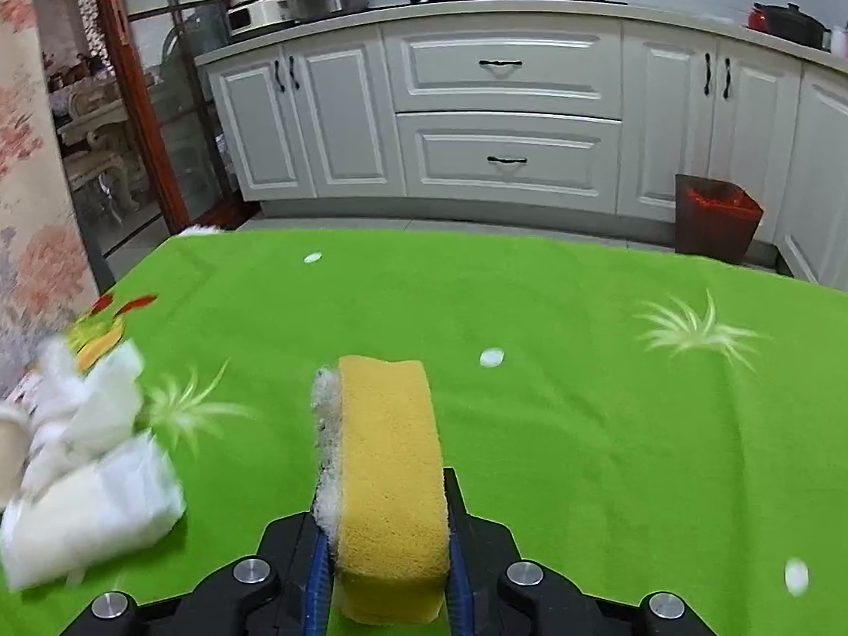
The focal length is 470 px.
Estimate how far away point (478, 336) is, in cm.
21.5
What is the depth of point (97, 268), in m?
0.594
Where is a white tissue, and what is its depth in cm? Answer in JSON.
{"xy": [124, 500], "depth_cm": 14.6}
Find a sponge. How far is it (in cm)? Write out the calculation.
Location: (380, 500)
Edge pixels: (317, 491), (443, 488)
Size in the image = √((443 − 317)² + (491 − 488)²) = 126 px
Physical size ≈ 2.8 cm
Depth = focal length × physical size ÷ size in the image = 470 × 2.8 ÷ 126 = 10.4 cm
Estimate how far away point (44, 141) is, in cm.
44.6
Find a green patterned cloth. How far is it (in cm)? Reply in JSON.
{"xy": [687, 425], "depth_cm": 15.7}
